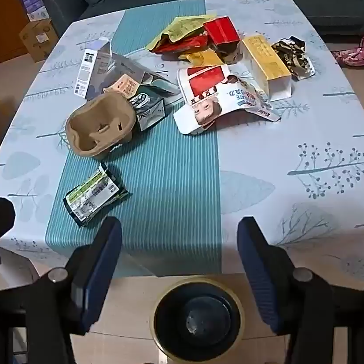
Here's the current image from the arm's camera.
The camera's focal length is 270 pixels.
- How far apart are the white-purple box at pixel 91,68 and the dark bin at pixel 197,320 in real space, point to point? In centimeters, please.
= 80.9
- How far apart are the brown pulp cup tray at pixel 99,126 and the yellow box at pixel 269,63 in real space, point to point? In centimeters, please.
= 27.7
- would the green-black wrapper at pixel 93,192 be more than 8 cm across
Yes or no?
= No.
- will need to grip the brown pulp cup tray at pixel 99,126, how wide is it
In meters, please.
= 0.102
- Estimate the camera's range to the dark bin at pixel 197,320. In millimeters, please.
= 769
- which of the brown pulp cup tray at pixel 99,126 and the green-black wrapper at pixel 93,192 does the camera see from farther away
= brown pulp cup tray
